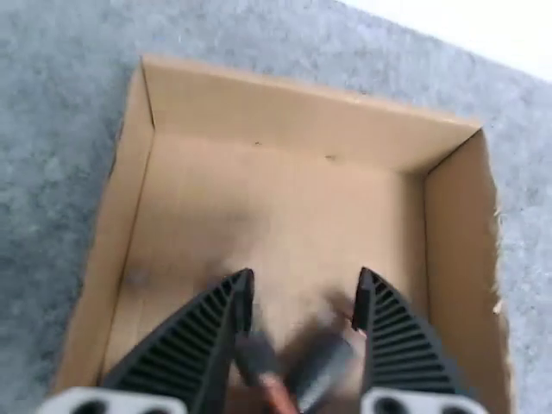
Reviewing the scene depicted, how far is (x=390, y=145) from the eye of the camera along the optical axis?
19.5cm

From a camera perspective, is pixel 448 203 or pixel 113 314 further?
pixel 448 203

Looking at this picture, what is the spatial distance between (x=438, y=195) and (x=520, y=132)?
0.311 feet

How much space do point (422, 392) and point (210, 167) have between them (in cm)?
14.6

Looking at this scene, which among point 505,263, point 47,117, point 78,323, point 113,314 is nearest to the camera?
point 78,323

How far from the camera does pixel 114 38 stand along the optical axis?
21.3 cm

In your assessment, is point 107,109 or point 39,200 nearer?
point 39,200

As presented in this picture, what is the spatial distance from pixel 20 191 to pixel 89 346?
0.086 m

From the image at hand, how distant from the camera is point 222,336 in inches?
3.85

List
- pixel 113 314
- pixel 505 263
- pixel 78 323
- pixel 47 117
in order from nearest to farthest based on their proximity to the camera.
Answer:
1. pixel 78 323
2. pixel 113 314
3. pixel 47 117
4. pixel 505 263

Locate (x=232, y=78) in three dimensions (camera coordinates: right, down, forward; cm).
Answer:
(-2.1, -5.2, 15.6)

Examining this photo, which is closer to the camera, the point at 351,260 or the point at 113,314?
the point at 113,314

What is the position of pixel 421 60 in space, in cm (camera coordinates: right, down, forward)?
(8.8, -9.5, 25.4)

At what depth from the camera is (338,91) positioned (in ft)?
0.547

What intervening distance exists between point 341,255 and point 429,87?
0.129 meters

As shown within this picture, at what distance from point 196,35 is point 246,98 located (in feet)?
0.279

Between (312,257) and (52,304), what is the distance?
11.6cm

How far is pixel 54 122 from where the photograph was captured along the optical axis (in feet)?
0.625

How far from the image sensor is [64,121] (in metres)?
0.192

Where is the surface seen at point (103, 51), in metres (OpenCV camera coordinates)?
(-0.098, -0.083, 0.209)

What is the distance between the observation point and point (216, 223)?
18.8 centimetres

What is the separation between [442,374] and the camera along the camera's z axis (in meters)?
0.083

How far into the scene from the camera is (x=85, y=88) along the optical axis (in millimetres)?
200
